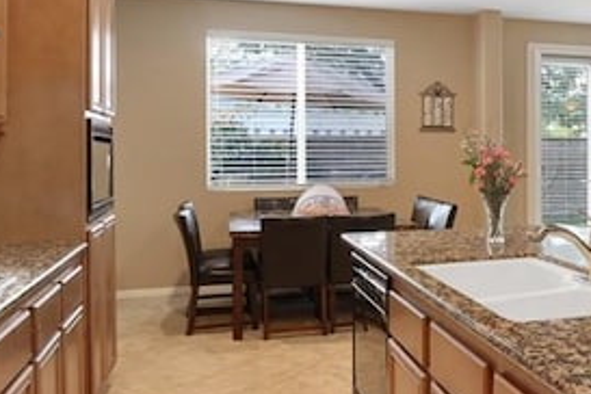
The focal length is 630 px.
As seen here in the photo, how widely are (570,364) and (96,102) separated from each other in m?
2.57

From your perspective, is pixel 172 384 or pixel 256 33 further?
pixel 256 33

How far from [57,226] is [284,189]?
3015 mm

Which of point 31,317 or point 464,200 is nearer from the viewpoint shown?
point 31,317

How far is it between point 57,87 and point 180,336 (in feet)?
7.38

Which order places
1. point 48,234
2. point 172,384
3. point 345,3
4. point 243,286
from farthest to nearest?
point 345,3, point 243,286, point 172,384, point 48,234

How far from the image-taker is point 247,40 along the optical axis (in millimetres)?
5782

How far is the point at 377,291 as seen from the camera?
8.06 feet

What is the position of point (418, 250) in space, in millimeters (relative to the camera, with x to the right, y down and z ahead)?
(513, 216, 2555)

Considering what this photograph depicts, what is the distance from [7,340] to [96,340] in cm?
128

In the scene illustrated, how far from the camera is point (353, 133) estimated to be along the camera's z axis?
595 centimetres

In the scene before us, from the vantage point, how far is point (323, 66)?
5873 millimetres

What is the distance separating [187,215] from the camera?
14.9 feet

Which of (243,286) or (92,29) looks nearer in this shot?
(92,29)

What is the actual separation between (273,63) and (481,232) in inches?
132

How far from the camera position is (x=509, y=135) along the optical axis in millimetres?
6210

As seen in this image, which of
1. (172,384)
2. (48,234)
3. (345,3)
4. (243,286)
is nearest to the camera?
(48,234)

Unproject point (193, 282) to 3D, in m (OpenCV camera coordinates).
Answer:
(-0.66, 0.58, 4.70)

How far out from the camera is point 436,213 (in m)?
4.67

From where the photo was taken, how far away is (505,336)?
1.35 meters

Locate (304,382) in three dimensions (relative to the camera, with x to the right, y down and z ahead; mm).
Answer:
(80, 1028, 3703)

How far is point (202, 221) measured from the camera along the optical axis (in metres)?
5.83

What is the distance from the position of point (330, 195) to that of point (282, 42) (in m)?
1.59
